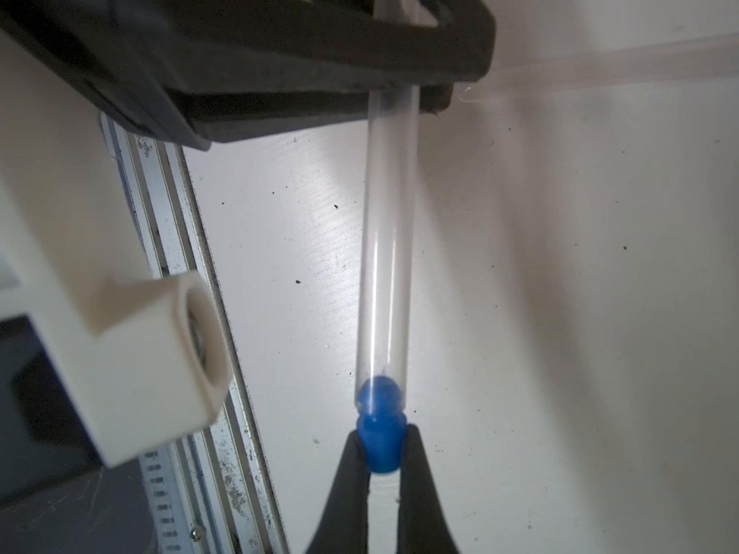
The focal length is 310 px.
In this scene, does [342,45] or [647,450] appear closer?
[342,45]

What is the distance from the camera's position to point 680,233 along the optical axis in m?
0.157

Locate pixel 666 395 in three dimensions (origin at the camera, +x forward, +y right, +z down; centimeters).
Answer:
(16.3, 15.8, 5.9)

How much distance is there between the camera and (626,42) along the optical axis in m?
0.158

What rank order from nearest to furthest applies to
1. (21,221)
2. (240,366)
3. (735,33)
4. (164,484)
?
(21,221) → (735,33) → (240,366) → (164,484)

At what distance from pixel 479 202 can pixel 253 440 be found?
0.234 m

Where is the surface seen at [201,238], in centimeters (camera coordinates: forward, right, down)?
(25.4, -13.7, -3.0)

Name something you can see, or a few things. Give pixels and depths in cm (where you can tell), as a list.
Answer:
- blue stopper (378,431): 8.6 cm
- clear test tube (387,240)
- white table (595,311): 17.1 cm

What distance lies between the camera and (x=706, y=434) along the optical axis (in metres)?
0.159

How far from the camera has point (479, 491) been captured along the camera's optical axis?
0.645ft

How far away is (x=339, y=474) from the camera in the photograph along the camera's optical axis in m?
0.077

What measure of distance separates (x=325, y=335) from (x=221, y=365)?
0.154 meters

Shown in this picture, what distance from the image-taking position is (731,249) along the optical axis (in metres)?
0.151

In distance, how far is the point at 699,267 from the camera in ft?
0.510

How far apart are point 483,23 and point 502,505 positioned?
23.1cm

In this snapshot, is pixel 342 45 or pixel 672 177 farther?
pixel 672 177

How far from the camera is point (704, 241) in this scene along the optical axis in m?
0.154

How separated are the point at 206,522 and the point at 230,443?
0.230ft
